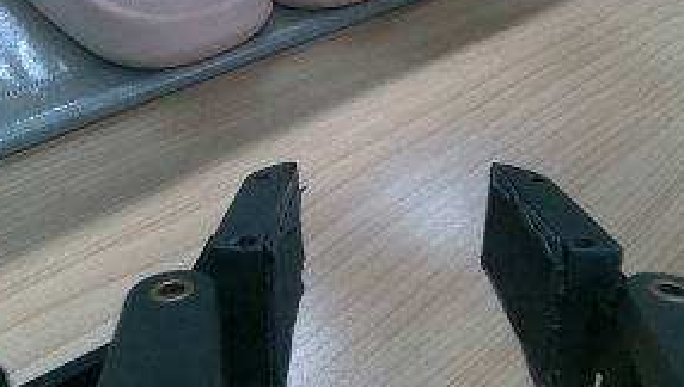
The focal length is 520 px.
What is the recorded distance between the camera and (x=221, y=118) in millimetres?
229

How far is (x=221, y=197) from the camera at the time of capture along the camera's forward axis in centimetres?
20.4

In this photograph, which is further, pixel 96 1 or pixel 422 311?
pixel 96 1

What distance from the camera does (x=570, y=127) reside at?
0.261m

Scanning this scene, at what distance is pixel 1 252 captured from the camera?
178 mm

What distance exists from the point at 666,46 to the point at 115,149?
32.3 centimetres

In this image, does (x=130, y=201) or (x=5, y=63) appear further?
(x=5, y=63)

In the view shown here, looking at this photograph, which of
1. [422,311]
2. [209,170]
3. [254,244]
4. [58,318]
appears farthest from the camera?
[209,170]

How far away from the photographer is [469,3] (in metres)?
0.313

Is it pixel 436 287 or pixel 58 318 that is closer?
pixel 58 318

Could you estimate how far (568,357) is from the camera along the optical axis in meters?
0.081

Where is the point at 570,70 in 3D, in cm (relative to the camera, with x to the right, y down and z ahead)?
(12.9, -6.9, 29.0)

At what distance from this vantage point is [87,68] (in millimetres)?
228

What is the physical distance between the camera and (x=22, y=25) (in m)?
0.239

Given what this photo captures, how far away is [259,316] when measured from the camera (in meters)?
0.081

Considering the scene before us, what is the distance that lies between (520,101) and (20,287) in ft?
0.763

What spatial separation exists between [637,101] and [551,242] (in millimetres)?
247

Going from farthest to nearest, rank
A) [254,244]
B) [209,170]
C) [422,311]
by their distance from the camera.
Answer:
[209,170] > [422,311] > [254,244]

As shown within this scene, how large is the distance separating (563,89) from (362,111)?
0.383 ft

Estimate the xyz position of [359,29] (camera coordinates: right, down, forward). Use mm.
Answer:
(10, -87, 281)

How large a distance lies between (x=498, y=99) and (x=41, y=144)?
20.8 cm

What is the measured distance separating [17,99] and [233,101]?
85mm

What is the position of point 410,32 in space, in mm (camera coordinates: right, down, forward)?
(38, -88, 287)
